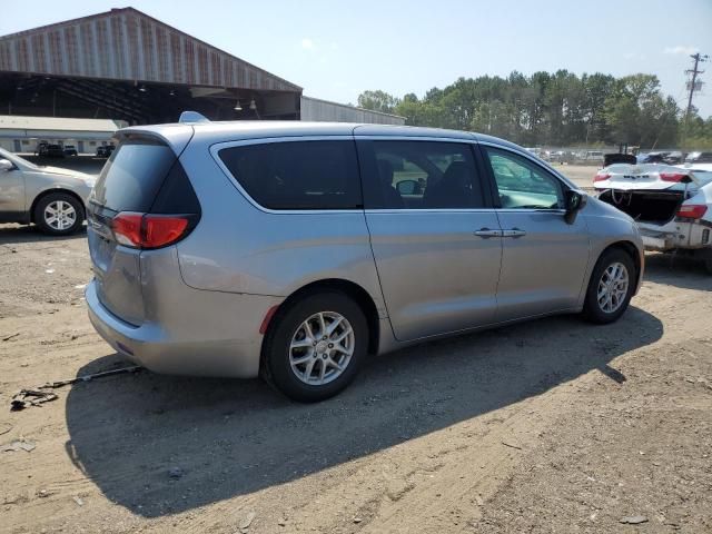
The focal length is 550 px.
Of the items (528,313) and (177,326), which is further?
(528,313)

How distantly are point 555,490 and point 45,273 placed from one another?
6.70 meters

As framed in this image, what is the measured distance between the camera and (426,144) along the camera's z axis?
4344 millimetres

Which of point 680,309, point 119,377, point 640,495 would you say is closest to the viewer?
point 640,495

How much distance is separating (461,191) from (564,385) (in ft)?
5.52

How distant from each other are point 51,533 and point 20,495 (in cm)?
41

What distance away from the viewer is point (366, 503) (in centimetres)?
278

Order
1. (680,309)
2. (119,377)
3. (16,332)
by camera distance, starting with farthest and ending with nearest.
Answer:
(680,309) → (16,332) → (119,377)

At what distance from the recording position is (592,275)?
5.31 metres

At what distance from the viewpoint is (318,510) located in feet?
8.90

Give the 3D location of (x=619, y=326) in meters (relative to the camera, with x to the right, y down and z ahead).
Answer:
(2.64, 0.60, 5.55)

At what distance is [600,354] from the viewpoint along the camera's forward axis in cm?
479

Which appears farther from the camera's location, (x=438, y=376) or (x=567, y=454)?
(x=438, y=376)

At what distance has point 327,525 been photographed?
2607 millimetres

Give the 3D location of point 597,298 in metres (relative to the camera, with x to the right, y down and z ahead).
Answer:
(2.36, 0.31, 5.40)

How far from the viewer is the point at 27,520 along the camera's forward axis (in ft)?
8.50

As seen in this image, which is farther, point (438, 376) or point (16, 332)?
point (16, 332)

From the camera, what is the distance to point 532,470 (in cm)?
308

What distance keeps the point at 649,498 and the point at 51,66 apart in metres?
23.0

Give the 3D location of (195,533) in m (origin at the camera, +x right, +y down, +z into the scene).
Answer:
(-0.73, 1.22, 2.53)

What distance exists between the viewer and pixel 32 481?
114 inches

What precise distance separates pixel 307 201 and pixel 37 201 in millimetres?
7888

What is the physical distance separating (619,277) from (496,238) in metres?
1.91
